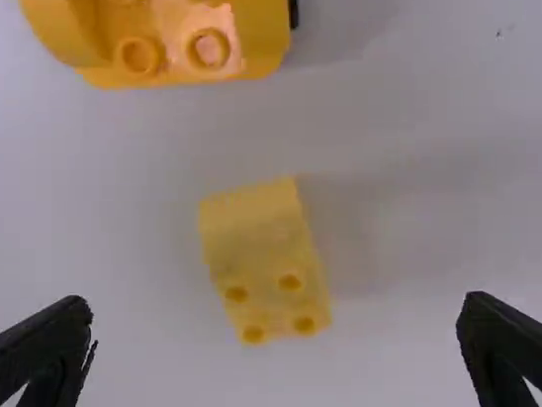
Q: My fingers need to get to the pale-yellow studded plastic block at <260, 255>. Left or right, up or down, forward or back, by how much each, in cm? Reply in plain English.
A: Getting the fingertips onto the pale-yellow studded plastic block at <260, 255> requires moving 0.5 centimetres to the left, 0.2 centimetres up and 2.1 centimetres forward.
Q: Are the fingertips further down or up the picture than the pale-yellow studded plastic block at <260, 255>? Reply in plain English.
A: In the picture, the fingertips appear further down.
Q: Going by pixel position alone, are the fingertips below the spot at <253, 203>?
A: Yes.
